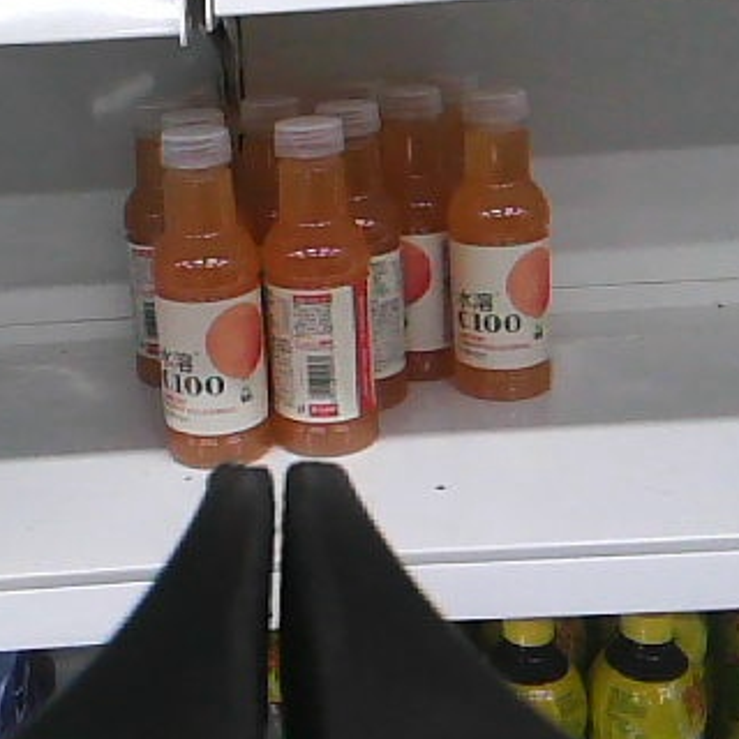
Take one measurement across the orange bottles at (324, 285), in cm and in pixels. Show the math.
Real size: about 5.5 cm
Opposite edges: (268, 290), (365, 283)
Apparent size = sqrt((365 - 268)^2 + (290 - 283)^2) = 97 px
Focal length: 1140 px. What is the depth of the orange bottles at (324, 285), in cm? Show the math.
Distance from the camera = focal length * real size / apparent size = 1140 * 5.5 / 97 = 64.6 cm
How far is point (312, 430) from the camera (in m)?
0.669
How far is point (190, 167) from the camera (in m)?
0.633
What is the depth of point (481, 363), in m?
0.732
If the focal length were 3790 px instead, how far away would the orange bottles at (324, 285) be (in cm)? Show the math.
Distance from the camera = focal length * real size / apparent size = 3790 * 5.5 / 97 = 214.9 cm
